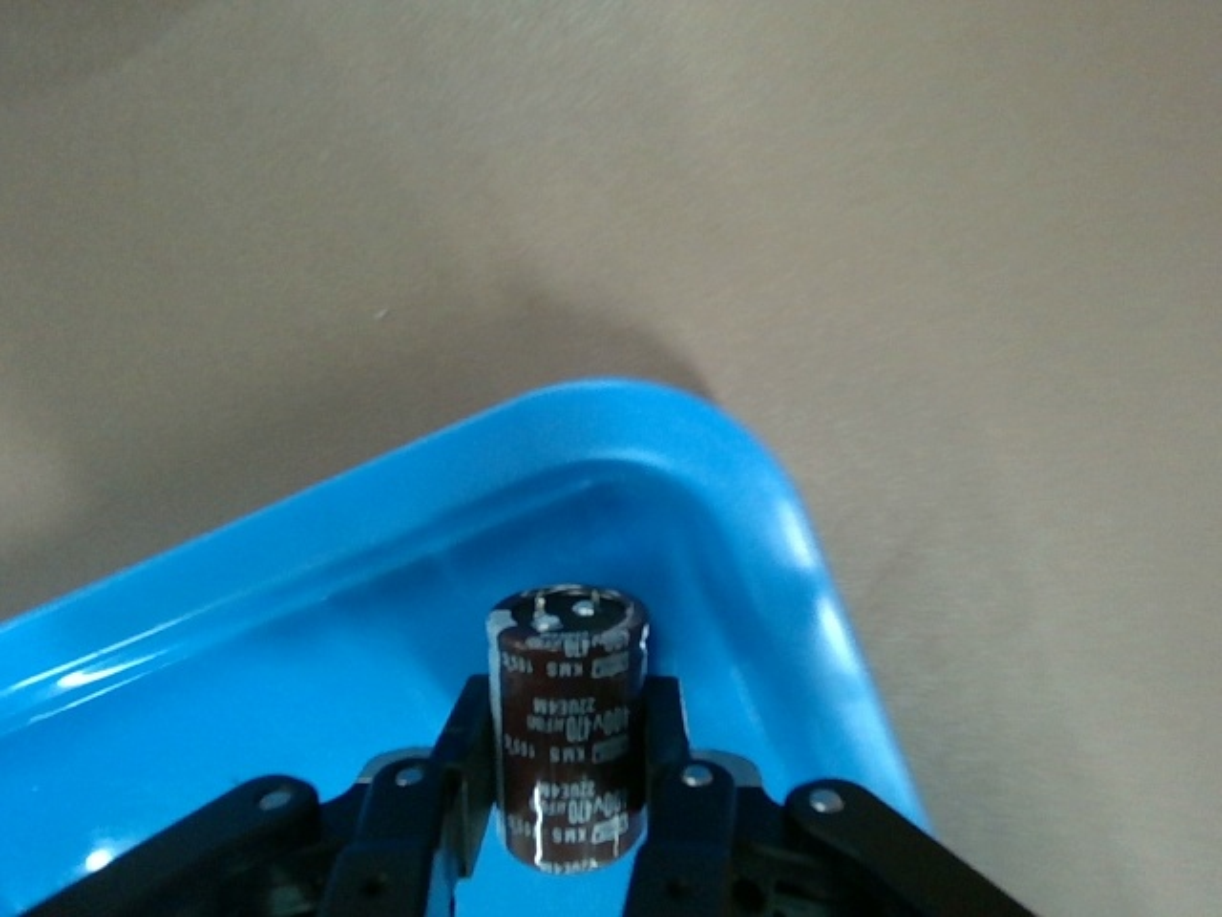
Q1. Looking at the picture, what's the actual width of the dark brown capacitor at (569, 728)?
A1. 27 millimetres

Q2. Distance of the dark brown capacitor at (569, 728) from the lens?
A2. 128 millimetres

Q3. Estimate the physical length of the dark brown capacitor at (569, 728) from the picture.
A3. 52 millimetres

